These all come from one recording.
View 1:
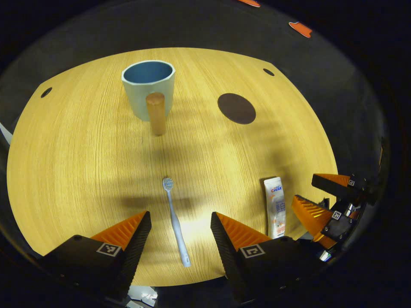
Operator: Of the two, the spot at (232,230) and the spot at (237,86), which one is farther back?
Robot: the spot at (237,86)
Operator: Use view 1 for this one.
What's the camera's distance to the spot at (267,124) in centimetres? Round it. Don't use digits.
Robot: thirty-one centimetres
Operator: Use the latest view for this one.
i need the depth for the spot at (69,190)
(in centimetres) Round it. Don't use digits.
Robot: fifteen centimetres
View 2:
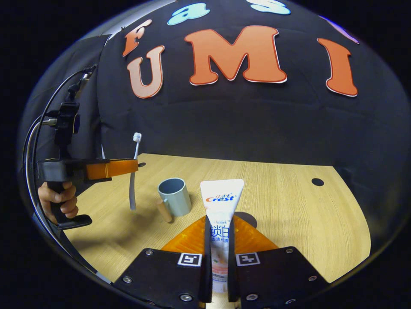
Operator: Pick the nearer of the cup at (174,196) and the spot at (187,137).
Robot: the cup at (174,196)
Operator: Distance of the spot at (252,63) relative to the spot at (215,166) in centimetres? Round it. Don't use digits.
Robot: fifty-one centimetres
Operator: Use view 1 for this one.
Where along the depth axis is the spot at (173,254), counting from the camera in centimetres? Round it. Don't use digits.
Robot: seventeen centimetres
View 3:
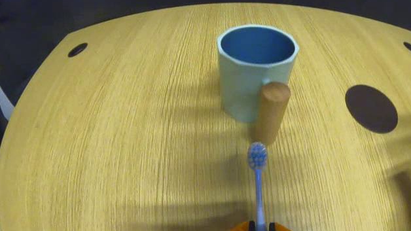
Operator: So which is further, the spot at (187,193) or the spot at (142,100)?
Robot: the spot at (142,100)
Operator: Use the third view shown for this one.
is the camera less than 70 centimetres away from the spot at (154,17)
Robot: yep
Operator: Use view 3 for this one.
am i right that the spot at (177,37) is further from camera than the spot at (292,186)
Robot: yep
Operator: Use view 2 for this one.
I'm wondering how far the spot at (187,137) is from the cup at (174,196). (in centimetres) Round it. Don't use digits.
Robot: thirty-five centimetres
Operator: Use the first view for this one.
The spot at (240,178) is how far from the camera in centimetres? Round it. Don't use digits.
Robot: twenty-four centimetres
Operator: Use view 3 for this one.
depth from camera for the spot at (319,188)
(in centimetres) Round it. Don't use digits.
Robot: nineteen centimetres
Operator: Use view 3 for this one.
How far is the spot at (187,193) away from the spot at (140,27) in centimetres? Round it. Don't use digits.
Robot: forty-one centimetres
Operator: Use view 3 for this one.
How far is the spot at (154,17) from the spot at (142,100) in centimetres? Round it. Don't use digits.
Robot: twenty-seven centimetres
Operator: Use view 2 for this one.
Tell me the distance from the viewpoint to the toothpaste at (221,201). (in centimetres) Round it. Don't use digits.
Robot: fourteen centimetres
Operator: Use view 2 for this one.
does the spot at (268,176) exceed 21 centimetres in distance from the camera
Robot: yep
